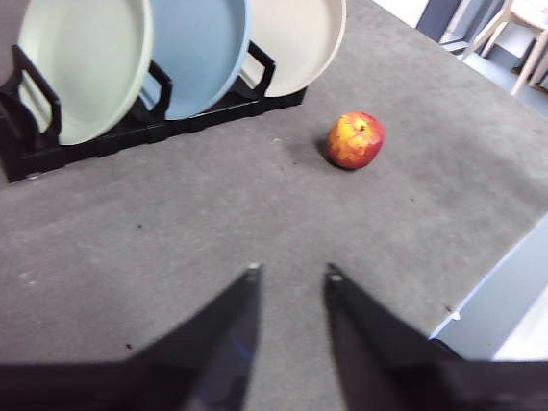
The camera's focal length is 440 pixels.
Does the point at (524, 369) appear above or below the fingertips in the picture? Below.
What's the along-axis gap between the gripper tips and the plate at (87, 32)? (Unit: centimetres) 38.0cm.
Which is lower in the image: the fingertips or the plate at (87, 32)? The fingertips.
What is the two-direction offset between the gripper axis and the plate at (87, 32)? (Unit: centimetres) Left by 21.9cm and up by 6.7cm.
